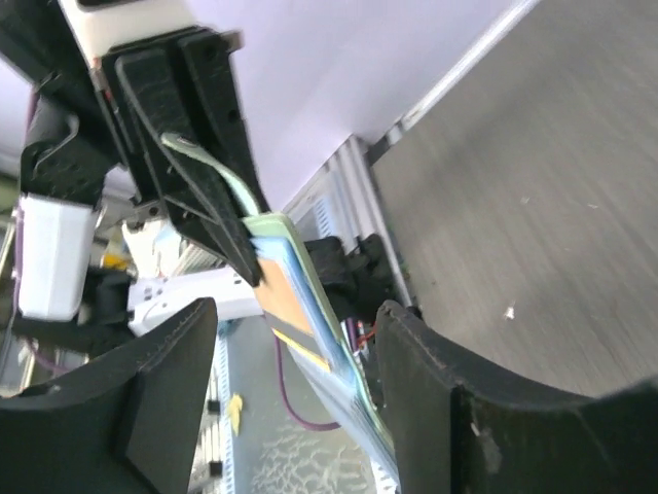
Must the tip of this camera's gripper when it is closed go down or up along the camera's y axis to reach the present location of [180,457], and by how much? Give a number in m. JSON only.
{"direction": "down", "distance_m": 0.029}

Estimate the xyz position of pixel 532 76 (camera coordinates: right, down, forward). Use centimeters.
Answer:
(23.1, -19.4, 52.1)

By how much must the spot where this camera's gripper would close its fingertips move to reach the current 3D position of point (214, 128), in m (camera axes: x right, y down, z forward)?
(-0.045, -0.079, 0.071)

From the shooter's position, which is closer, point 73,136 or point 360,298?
point 73,136

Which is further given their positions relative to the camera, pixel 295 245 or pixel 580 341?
pixel 580 341

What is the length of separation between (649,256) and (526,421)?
1.346 feet

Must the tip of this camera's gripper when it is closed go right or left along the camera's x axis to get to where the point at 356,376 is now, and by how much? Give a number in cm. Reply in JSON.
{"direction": "right", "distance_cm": 2.3}

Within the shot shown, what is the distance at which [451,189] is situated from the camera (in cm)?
56.7

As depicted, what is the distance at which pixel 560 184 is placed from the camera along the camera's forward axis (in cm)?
45.7

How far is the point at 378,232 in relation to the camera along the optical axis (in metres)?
0.647

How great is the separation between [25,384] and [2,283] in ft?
2.916

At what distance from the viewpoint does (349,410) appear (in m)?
0.200

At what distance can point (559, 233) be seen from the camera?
444 millimetres

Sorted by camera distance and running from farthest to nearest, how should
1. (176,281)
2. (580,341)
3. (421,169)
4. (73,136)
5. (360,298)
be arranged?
(421,169), (360,298), (176,281), (580,341), (73,136)

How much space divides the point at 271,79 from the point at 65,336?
45.1cm

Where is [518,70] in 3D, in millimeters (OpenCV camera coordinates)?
(222, -208, 537)

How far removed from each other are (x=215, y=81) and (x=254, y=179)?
5.1 cm

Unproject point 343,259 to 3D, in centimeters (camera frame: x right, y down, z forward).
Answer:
(1.7, 1.5, 53.3)

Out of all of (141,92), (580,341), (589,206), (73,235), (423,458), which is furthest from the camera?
(589,206)

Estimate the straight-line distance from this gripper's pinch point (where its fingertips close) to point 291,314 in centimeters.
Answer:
5.7

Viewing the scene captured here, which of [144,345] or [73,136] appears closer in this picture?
[144,345]

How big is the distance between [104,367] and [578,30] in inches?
22.52

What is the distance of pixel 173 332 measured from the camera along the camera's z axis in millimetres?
105

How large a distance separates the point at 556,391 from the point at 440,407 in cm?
1.9

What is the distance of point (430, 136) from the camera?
625mm

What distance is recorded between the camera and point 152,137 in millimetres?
224

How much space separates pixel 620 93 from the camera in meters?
0.437
